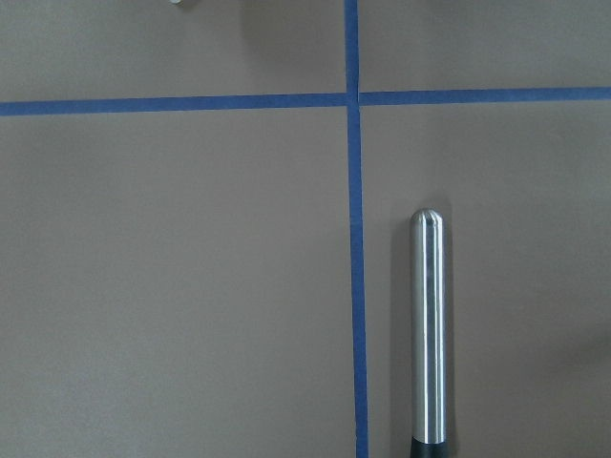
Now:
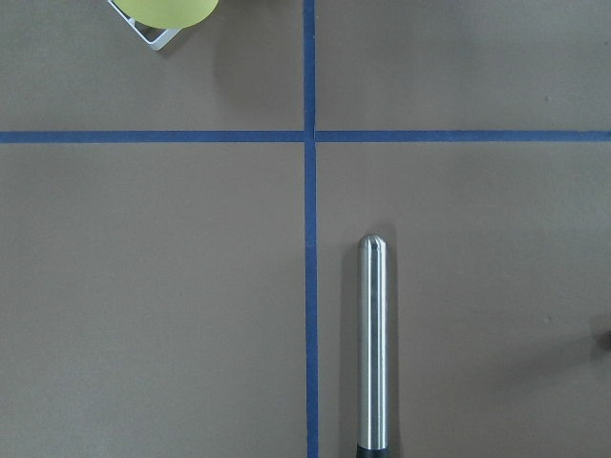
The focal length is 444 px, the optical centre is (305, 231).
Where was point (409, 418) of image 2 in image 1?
[465, 407]
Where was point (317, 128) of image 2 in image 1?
[361, 89]
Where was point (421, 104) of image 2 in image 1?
[478, 59]
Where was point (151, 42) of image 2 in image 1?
out of view
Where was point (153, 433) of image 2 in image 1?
[189, 431]
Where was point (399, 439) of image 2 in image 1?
[455, 429]
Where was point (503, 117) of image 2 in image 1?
[570, 73]
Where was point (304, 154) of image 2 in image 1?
[346, 119]
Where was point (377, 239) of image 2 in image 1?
[433, 213]
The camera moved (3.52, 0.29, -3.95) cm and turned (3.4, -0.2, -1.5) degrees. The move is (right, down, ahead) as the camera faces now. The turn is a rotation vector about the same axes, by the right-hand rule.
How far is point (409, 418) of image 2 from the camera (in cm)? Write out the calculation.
Same point in image 1: (465, 407)
Lens distortion: small
With the camera's turn undone = (465, 407) rotated by (-3.4, 0.2, 1.5) degrees = (466, 443)
Parallax in x = 466 - 409 = 57 px
Pixels from centre = 466 - 305 = 161 px
Depth = (focal length · move right - pixels from centre · move ahead) / parallax = (444 · 3.52 - 161 · (-3.95)) / 57 = (1562.88 - (-635.95)) / 57 = 2198.83 / 57 = 38.6 cm
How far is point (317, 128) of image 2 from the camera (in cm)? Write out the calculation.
Same point in image 1: (361, 89)
Lens distortion: small
With the camera's turn undone = (361, 89) rotated by (-3.4, 0.2, 1.5) degrees = (365, 119)
Parallax in x = 365 - 317 = 48 px
Pixels from centre = 365 - 305 = 60 px
Depth = (focal length · move right - pixels from centre · move ahead) / parallax = (444 · 3.52 - 60 · (-3.95)) / 48 = (1562.88 - (-237)) / 48 = 1799.88 / 48 = 37.5 cm
